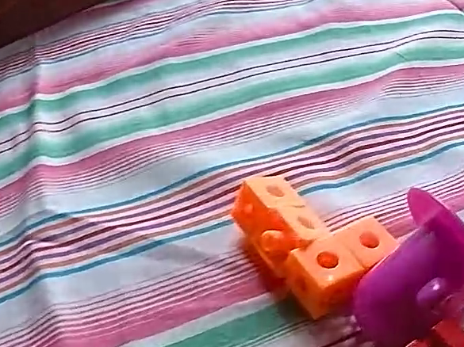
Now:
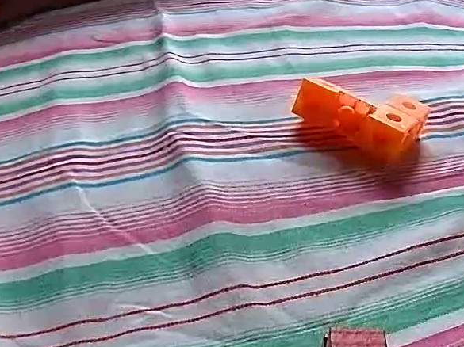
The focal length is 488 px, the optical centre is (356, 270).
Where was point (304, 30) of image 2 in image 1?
[188, 59]
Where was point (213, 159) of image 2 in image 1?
[67, 271]
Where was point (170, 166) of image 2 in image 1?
[27, 285]
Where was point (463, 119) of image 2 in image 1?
[365, 155]
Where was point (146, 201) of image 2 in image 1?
[5, 332]
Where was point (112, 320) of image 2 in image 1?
out of view
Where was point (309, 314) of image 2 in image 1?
out of view
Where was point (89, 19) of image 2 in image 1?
out of view
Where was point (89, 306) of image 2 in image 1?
out of view
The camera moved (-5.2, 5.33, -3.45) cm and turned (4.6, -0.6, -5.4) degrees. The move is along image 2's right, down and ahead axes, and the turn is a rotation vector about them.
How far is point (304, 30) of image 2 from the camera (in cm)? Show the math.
In image 1: (188, 59)
Lens distortion: too large to triangulate
Estimated depth ≈ 31.7 cm
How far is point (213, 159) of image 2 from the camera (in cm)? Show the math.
In image 1: (67, 271)
Lens distortion: too large to triangulate
Estimated depth ≈ 21.1 cm
